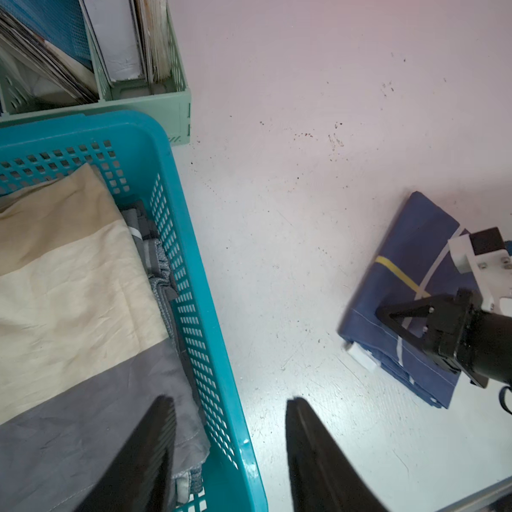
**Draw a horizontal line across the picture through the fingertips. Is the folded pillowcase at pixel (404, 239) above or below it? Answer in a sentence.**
In the picture, the folded pillowcase at pixel (404, 239) is above the fingertips.

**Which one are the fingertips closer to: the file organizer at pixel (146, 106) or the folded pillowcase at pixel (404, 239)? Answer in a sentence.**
Between the file organizer at pixel (146, 106) and the folded pillowcase at pixel (404, 239), the closer to the fingers is the file organizer.

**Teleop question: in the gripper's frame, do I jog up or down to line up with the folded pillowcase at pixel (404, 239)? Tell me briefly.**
Move the gripper down.

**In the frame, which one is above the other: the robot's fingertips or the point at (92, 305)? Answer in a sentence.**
The point at (92, 305) appears above the robot's fingertips in the frame.

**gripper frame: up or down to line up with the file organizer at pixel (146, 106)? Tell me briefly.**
The gripper should go up.

